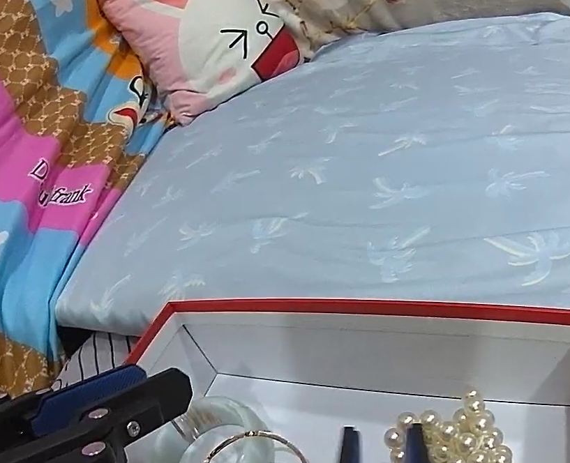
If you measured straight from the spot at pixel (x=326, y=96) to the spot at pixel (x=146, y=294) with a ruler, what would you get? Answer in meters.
0.398 meters
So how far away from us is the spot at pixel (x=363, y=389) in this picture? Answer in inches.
8.5 inches
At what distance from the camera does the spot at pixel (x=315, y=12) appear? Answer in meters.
0.910 meters
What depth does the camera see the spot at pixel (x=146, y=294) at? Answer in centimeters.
32.1 centimeters
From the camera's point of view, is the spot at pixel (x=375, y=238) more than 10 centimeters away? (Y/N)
Y
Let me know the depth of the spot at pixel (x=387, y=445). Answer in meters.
0.185 meters
